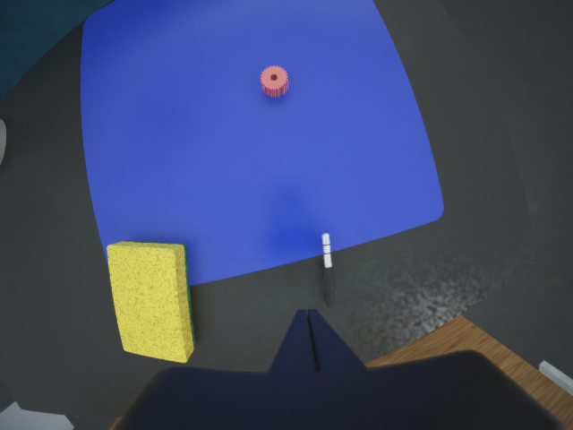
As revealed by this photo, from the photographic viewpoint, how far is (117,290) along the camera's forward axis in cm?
20.4

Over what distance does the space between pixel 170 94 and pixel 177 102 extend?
0.043ft

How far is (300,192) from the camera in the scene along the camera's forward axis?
229 millimetres

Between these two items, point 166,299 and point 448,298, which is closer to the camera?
point 166,299

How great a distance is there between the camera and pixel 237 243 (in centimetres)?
23.2

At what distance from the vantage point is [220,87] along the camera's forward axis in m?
0.223

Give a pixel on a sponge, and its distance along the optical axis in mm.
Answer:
(152,298), 204 mm

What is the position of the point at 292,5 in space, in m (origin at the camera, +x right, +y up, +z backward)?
(0.006, 0.215, -0.217)

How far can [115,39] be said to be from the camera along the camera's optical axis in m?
0.218

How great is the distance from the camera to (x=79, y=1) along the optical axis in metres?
0.332

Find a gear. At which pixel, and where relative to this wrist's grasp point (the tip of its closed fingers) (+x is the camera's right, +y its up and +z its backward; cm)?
(277, 85), offset (-1.9, 16.5, -5.9)

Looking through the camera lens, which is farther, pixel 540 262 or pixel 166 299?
pixel 540 262

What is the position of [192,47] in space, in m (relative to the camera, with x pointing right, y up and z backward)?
(-0.095, 0.167, -0.220)

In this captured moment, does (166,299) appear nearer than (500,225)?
Yes

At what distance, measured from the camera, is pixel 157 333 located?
20.6cm

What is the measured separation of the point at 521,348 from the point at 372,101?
1894 mm

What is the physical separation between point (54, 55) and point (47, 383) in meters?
0.509

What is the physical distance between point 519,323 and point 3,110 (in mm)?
2162

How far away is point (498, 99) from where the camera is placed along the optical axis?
0.980m
